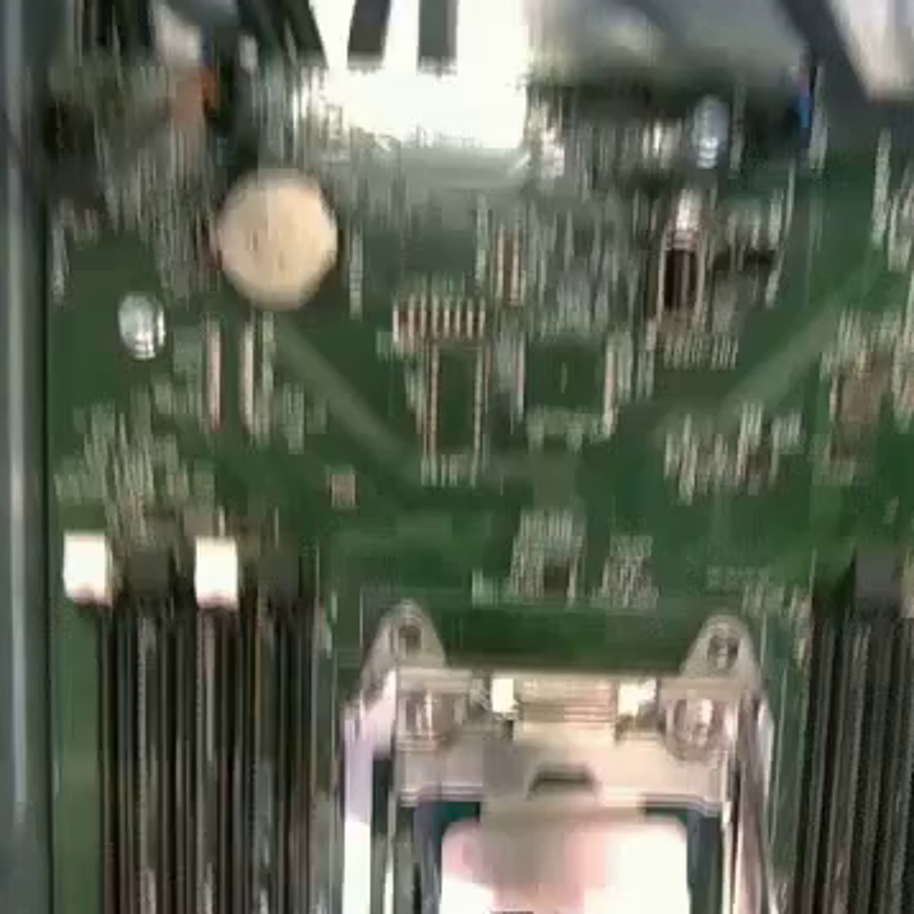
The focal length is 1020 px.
(1) Across, is the round coin battery located at 274,231 bigger than 3.5 centimeters? Yes or no?
Solution: no
